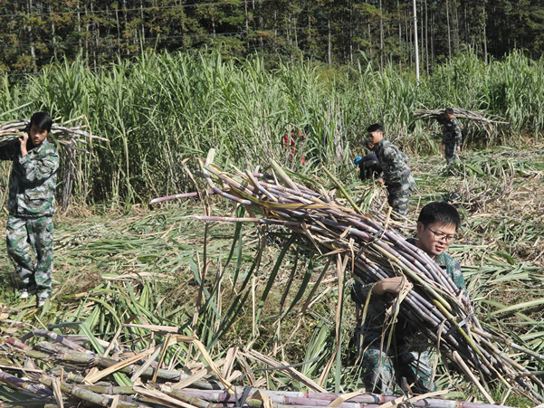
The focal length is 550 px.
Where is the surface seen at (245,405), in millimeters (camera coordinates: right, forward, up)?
(-78, 1648, -606)

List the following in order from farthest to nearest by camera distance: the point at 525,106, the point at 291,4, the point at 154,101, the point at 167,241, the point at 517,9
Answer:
1. the point at 517,9
2. the point at 291,4
3. the point at 525,106
4. the point at 154,101
5. the point at 167,241

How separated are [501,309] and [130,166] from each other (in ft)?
15.9

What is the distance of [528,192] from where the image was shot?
5.92 metres

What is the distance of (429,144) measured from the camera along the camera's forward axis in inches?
400

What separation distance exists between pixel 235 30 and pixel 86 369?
3358cm

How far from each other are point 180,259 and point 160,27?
28080 millimetres

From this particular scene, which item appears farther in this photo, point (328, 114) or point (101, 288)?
point (328, 114)

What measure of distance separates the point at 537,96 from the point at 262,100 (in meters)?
6.71

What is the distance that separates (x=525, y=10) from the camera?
133 ft

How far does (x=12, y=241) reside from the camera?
4.03 meters

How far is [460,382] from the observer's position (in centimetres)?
277

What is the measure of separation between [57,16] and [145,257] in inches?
954

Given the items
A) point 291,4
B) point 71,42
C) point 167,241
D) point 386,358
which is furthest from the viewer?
point 291,4

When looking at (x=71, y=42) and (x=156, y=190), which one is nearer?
(x=156, y=190)

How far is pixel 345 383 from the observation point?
3077mm

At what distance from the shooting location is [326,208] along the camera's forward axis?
1.95 meters

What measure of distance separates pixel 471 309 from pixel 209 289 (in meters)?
2.29

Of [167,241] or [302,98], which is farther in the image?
[302,98]

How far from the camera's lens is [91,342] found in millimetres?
2899

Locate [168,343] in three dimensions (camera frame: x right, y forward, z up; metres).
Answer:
(-0.36, 1.93, -0.49)

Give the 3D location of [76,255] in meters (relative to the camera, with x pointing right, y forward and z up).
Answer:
(-1.71, 4.88, -0.45)

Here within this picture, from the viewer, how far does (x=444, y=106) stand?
10.9 m
